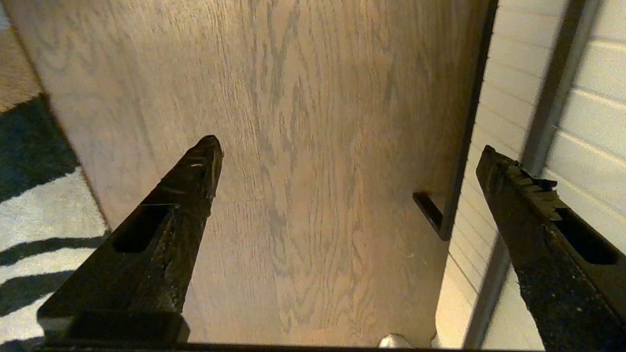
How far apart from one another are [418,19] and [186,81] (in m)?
0.284

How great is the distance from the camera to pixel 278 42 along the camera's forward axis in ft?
1.261

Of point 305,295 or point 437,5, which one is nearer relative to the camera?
point 437,5

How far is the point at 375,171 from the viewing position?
489mm

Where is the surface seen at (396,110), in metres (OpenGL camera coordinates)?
(0.112, 0.088, -0.449)

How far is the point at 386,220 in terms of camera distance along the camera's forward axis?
53.7cm

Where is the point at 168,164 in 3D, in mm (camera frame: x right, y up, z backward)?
(-185, 14, -433)

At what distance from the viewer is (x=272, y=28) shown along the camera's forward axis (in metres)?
0.377

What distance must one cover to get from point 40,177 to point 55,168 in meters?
0.022

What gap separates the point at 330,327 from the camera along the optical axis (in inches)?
25.35

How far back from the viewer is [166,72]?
38.1 cm

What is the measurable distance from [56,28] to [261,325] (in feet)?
1.720

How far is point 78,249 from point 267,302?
11.58 inches

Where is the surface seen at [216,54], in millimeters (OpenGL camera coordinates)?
(-109, 137, -380)

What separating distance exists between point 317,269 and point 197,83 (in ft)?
1.131

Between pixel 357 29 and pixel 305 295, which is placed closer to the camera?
pixel 357 29

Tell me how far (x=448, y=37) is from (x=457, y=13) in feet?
0.093

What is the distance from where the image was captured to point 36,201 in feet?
1.398

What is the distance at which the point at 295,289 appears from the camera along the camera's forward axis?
579mm

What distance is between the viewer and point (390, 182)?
0.504 m
